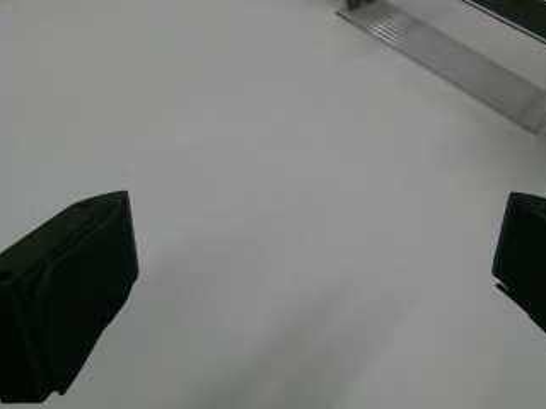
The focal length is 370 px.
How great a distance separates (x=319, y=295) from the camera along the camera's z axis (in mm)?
207

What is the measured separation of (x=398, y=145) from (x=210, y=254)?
179mm

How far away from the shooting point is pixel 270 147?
0.894 ft

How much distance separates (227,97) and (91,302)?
0.248 m

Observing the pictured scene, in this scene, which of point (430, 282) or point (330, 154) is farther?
point (330, 154)

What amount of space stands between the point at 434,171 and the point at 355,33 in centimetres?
20.3

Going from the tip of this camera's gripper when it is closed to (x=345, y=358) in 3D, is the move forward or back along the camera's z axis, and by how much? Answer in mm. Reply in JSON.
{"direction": "forward", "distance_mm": 77}

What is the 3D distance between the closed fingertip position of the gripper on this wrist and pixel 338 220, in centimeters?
13.3

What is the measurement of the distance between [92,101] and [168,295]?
0.163 metres

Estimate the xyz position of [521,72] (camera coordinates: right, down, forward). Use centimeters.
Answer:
(28.8, -15.4, 41.3)

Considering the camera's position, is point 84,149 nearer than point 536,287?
No

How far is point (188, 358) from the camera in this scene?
176 millimetres

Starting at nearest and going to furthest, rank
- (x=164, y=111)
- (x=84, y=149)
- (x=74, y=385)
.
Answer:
(x=74, y=385) < (x=84, y=149) < (x=164, y=111)

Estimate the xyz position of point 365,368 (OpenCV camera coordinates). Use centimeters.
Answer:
(4.8, 8.4, 18.6)

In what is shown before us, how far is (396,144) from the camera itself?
0.299 metres

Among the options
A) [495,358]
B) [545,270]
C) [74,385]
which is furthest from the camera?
[495,358]

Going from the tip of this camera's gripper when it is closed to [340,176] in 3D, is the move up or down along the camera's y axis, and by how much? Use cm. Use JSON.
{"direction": "up", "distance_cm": 2.2}

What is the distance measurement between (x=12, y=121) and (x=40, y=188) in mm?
62

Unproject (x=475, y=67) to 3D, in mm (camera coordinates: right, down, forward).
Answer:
(224, -152, 397)

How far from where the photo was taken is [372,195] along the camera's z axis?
0.260 m

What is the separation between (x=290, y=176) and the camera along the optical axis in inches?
10.18

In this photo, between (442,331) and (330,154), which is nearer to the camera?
(442,331)

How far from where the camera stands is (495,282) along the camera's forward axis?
9.06 inches

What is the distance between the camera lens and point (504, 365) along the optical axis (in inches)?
7.78

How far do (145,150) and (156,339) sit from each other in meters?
0.127

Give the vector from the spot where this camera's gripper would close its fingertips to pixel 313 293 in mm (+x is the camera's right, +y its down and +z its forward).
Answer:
(7, 48, 96)

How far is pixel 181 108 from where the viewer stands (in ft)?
0.926
